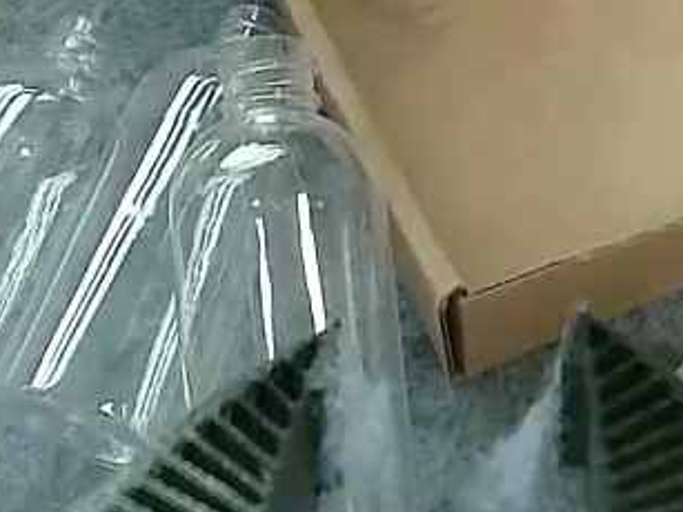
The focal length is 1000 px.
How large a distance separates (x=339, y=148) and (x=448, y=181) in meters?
0.060

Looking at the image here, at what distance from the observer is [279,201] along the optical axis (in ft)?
0.609

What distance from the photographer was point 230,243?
0.613 feet

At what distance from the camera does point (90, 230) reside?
0.255 metres

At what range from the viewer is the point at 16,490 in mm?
225

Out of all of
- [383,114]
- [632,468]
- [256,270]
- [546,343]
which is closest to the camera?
[632,468]

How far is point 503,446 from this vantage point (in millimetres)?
214

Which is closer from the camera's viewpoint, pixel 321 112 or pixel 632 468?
pixel 632 468

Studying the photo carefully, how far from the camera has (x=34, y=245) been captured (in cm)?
25.5

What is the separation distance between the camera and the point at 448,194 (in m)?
0.244

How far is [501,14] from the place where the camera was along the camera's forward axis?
0.881ft

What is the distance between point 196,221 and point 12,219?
0.290 ft

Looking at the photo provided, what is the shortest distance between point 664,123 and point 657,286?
0.166ft

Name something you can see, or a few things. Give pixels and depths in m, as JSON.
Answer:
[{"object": "cardboard box", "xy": [666, 245], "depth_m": 0.197}]

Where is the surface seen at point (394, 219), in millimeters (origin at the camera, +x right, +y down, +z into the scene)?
(11, -7, 198)

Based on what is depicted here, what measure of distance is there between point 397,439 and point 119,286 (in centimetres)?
7.8

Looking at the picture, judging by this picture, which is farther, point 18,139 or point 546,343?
point 18,139

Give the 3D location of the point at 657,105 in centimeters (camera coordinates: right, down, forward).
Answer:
(8.0, -3.8, 24.8)
